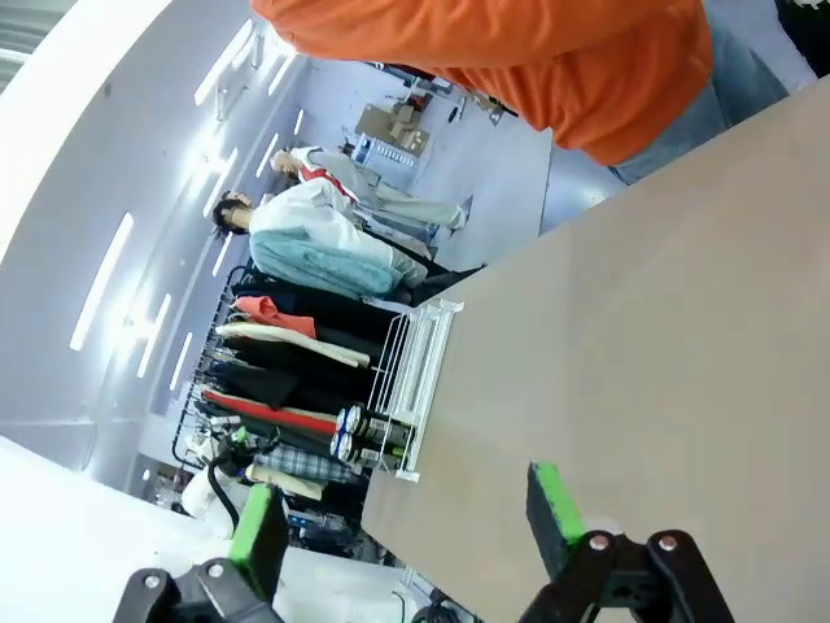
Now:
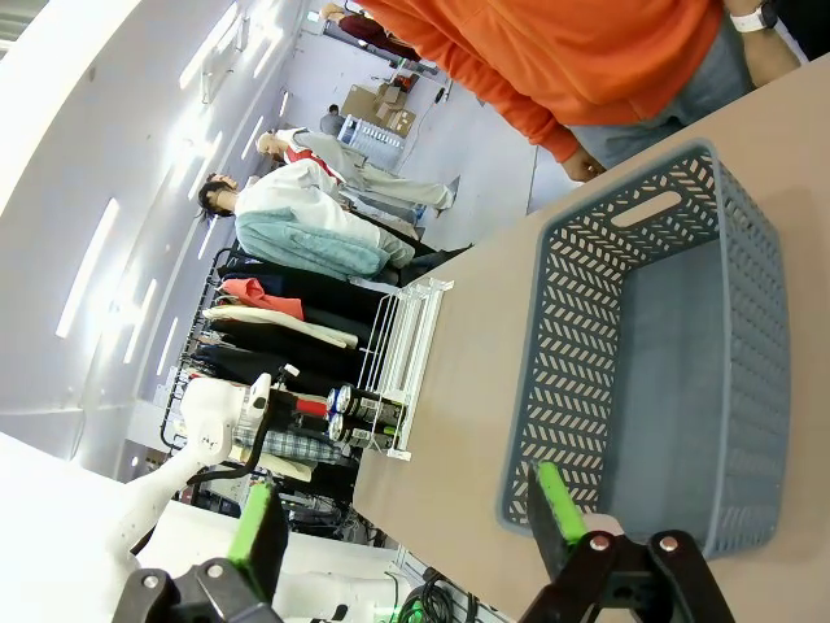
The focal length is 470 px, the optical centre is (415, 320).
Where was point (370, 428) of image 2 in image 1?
[378, 449]
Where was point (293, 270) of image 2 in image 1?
[306, 289]
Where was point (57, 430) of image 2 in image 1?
[70, 442]
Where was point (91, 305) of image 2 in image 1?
[105, 319]
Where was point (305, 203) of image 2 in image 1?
[319, 221]
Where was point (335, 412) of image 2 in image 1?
[344, 432]
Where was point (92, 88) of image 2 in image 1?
[108, 104]
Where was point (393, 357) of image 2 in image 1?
[403, 377]
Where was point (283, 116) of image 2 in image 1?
[298, 134]
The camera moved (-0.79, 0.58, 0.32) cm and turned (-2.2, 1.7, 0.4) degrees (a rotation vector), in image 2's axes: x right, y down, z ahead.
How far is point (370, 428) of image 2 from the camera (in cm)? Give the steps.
Same point in image 1: (378, 449)
Lens distortion: small
Corrected for the turn = (378, 449) rotated by (2.2, -1.7, -0.4) degrees = (365, 430)
Disparity in x = 365 - 370 = -5 px, too small to triangulate
Depth by eye ≈ 93.7 cm
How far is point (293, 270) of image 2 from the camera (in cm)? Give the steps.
Same point in image 1: (306, 289)
Lens distortion: small
Corrected for the turn = (306, 289) rotated by (2.2, -1.7, -0.4) degrees = (291, 271)
Disparity in x = 291 - 293 = -2 px, too small to triangulate
Depth by eye ≈ 173.9 cm
